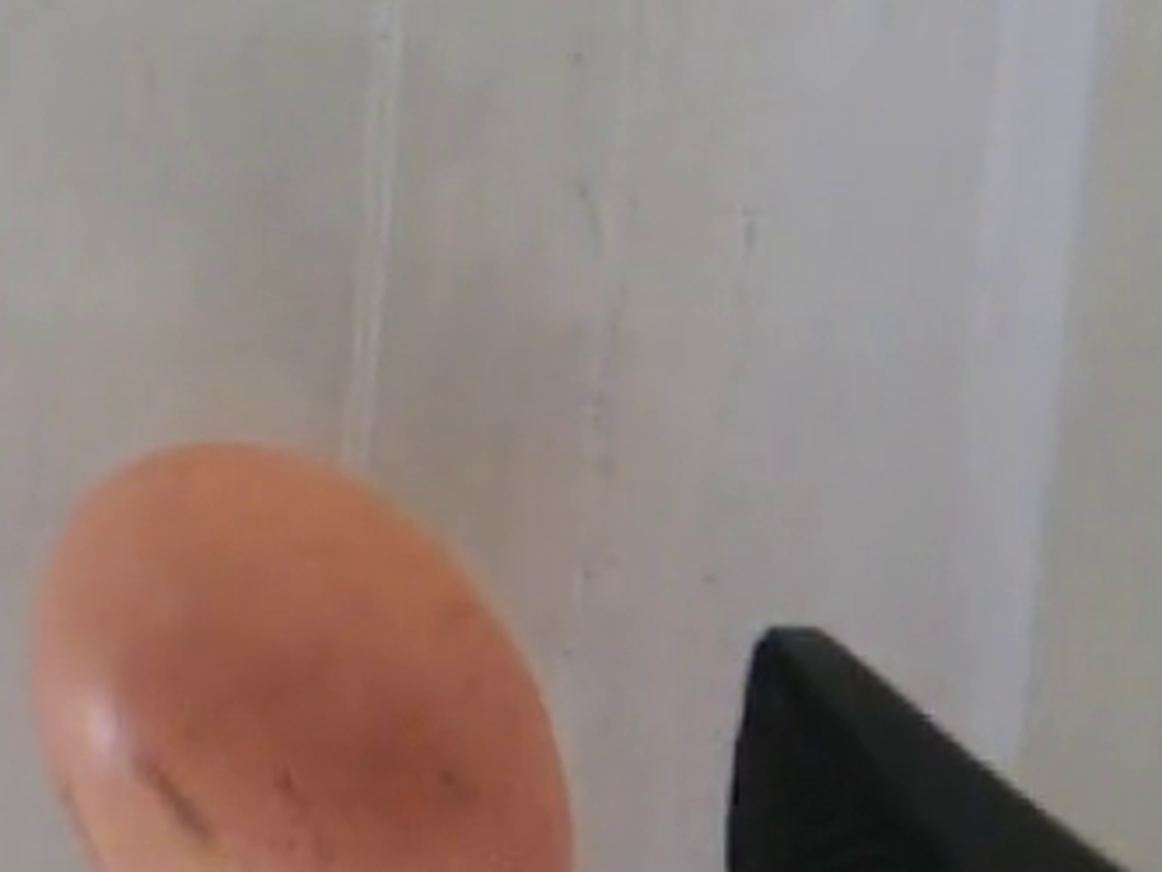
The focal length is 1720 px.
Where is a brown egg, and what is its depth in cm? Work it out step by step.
Pixel: (295, 726)
Edges: (97, 860), (516, 651)
Size in pixels = sqrt((516 - 97)**2 + (860 - 651)**2) = 468 px
Physical size ~ 4.0 cm
Depth = focal length * physical size / size in pixels = 1720 * 4.0 / 468 = 14.7 cm
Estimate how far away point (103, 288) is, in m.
0.181
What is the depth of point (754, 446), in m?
0.186
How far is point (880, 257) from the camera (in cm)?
18.6
